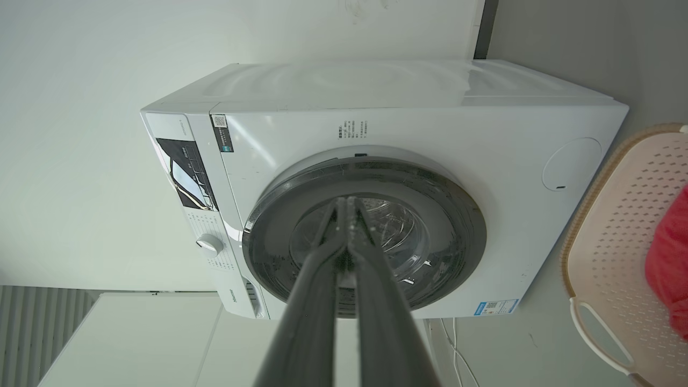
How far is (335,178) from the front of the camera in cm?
42.9

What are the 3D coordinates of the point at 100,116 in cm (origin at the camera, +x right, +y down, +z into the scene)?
(-102.3, -31.5, 108.8)

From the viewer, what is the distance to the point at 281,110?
42.7cm

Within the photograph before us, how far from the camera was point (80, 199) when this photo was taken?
131.1 cm

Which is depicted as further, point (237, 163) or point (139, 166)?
point (139, 166)

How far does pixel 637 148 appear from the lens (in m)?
0.327

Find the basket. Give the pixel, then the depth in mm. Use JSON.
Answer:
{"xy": [613, 226], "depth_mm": 405}

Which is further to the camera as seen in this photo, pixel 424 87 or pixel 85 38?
pixel 85 38

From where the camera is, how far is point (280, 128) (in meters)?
0.439

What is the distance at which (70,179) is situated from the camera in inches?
49.14

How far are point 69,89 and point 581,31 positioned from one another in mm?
1689

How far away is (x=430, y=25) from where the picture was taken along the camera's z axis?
2.960ft

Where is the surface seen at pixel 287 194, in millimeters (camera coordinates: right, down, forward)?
(-92, 5, 449)

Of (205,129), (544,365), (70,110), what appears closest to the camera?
(205,129)

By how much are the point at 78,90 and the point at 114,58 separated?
0.234m

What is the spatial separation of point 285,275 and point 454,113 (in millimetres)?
483

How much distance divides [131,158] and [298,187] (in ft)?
3.840

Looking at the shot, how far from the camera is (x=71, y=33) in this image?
91.0 cm
